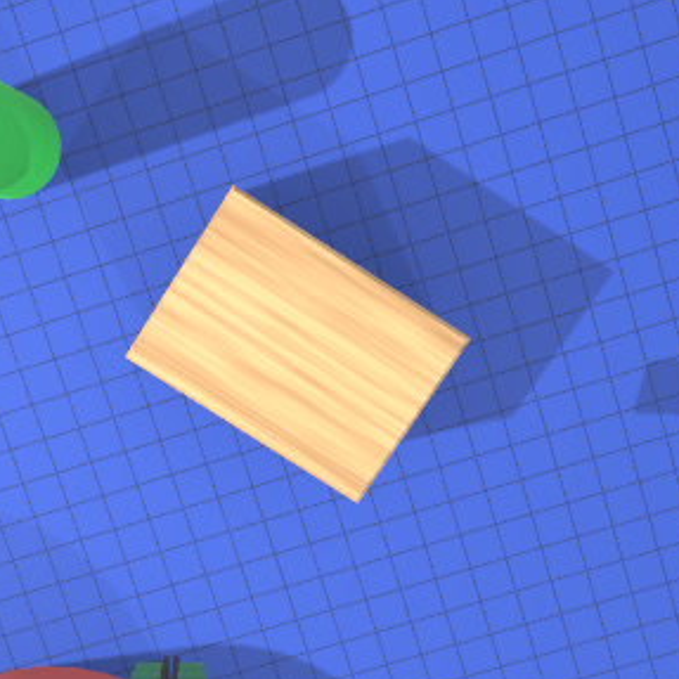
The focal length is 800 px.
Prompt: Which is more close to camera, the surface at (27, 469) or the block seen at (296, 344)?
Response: block seen at (296, 344)

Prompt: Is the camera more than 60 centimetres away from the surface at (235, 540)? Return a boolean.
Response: false

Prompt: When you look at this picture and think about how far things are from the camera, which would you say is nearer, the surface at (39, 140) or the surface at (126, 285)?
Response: surface at (39, 140)

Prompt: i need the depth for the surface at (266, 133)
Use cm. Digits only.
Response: 21.6

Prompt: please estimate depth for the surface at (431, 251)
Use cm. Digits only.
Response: 22.5

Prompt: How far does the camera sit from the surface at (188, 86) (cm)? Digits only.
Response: 21.2

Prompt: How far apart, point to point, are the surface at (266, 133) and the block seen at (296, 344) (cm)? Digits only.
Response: 6.7

